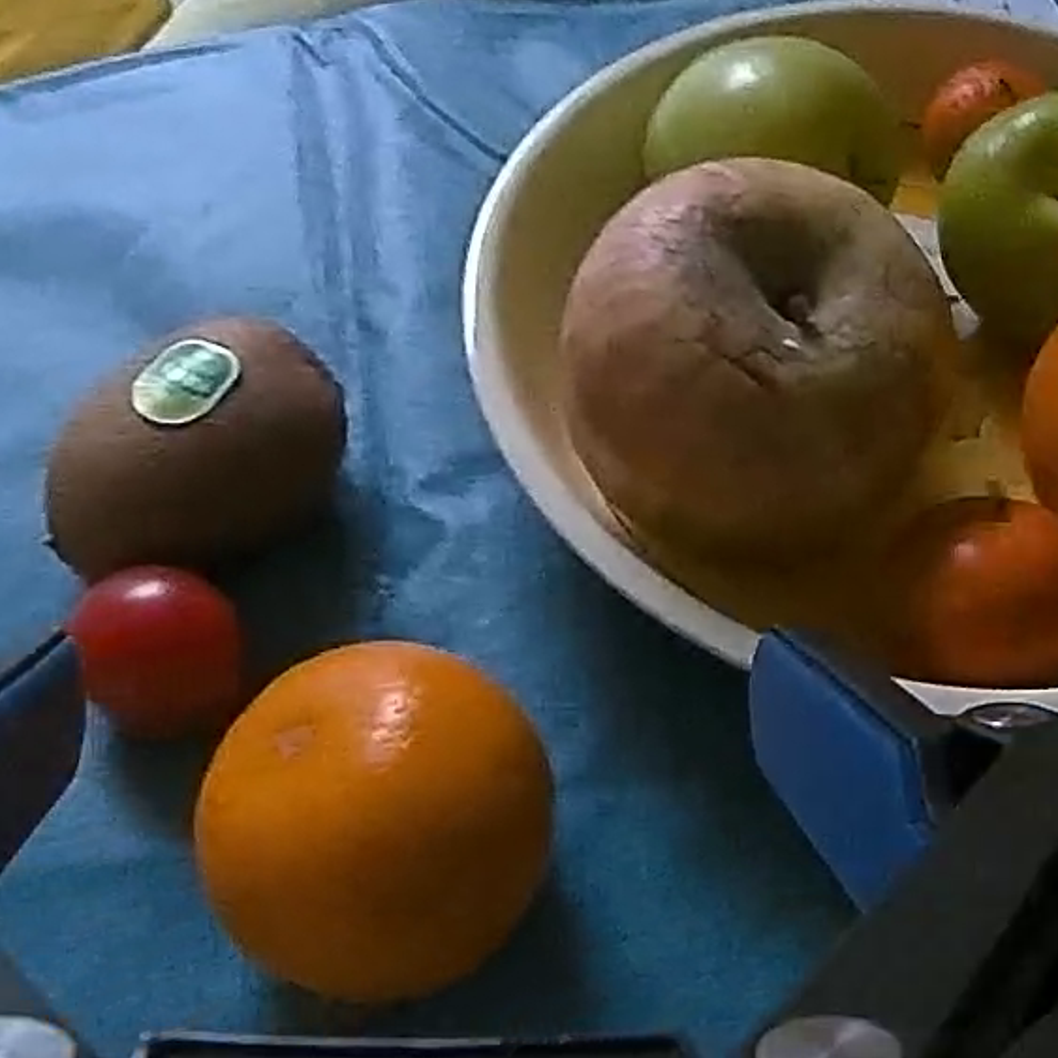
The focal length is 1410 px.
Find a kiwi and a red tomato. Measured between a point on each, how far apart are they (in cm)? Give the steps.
Kiwi: at (198, 442), depth ≈ 26.6 cm
Red tomato: at (160, 649), depth ≈ 24.9 cm
Offset across the image ≈ 3.7 cm
Depth offset = 26.6 - 24.9 = 1.7 cm
Straight-line distance = √(offset across the image² + depth offset²) = √(3.7² + 1.7²) = 4.1 cm
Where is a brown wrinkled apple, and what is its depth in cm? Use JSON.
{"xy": [752, 339], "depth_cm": 22.5}
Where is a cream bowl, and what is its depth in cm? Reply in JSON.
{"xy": [536, 179], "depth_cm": 30.8}
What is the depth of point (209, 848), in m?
0.209
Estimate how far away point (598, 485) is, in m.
0.248
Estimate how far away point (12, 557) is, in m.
0.294
